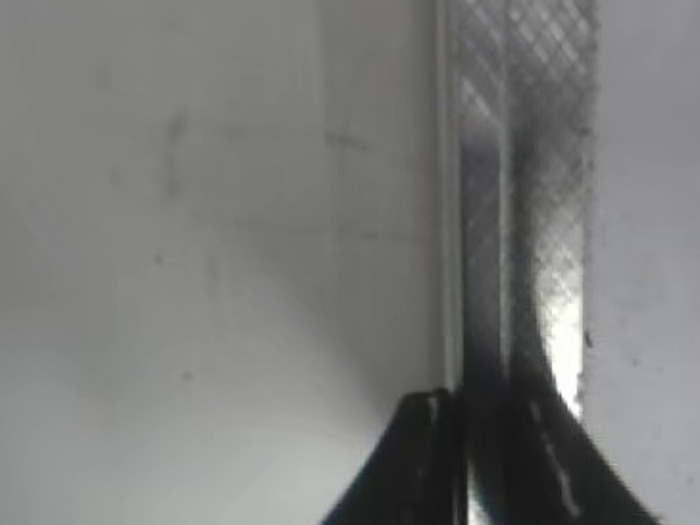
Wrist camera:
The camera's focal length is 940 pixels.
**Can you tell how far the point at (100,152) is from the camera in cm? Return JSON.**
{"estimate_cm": 11.2}

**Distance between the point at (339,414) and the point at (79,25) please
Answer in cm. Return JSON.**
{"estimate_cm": 5.7}

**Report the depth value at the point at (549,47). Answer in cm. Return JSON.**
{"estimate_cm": 10.2}

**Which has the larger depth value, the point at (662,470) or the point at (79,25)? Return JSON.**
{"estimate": "point at (662,470)"}

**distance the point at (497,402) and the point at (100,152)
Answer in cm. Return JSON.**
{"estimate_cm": 5.5}

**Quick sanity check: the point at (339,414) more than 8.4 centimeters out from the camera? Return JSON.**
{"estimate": true}

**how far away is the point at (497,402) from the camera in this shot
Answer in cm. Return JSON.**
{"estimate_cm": 11.5}

